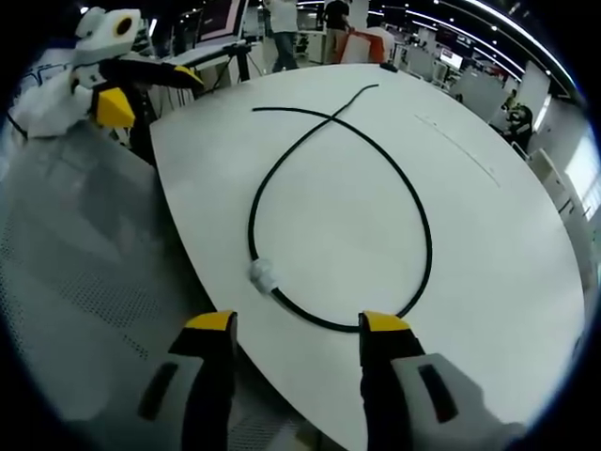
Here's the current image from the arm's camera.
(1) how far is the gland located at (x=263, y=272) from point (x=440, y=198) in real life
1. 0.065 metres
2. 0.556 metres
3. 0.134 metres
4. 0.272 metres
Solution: 4.
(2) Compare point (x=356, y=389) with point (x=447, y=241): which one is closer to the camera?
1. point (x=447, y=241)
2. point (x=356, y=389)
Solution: 2.
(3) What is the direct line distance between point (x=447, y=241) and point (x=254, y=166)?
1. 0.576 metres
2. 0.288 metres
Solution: 2.
